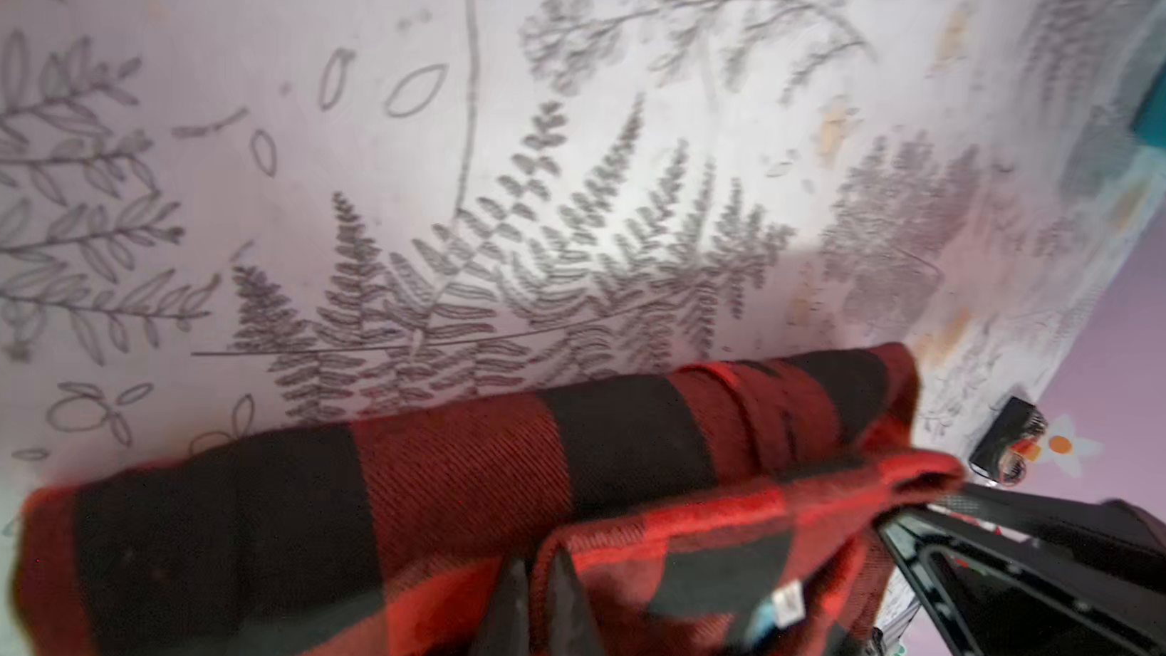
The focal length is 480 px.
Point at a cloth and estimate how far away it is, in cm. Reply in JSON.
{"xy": [280, 570], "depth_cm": 8.3}
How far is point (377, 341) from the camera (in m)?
0.097
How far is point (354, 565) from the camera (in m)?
0.088
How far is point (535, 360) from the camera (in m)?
0.121
